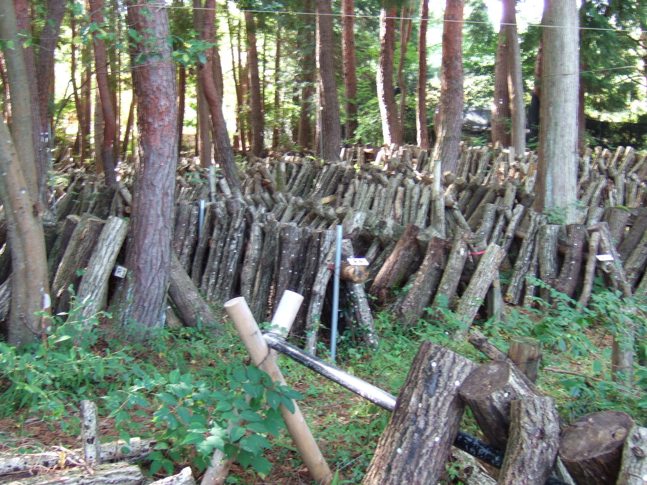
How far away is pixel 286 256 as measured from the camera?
20.0ft

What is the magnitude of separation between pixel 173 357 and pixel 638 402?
368 cm

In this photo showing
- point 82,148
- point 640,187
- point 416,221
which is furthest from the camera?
point 82,148

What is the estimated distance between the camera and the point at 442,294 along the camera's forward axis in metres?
5.88

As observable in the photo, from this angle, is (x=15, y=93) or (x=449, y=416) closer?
(x=449, y=416)

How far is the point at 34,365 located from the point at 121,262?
166cm

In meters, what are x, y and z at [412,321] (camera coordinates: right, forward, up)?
(0.89, 5.90, -0.79)

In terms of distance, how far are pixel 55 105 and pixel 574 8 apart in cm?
1051

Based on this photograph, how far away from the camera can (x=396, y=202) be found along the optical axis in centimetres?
934

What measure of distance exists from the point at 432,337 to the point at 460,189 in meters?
5.65

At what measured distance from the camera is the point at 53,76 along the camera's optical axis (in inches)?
477

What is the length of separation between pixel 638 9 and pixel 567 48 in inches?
446

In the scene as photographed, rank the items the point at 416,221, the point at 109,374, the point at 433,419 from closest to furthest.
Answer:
1. the point at 433,419
2. the point at 109,374
3. the point at 416,221

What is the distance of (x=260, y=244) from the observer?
678 cm

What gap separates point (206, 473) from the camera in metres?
3.08

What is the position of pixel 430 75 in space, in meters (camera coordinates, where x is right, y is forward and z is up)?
(5.06, 28.06, 7.88)

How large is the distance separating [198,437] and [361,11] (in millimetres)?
20246

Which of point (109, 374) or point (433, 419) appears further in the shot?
point (109, 374)

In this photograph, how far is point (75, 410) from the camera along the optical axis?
4.20 m

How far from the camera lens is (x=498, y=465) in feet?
8.39

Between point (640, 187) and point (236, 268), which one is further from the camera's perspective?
point (640, 187)

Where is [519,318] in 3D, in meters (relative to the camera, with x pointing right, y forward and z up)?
(1.39, 4.18, -0.54)

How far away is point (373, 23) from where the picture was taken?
22033 mm
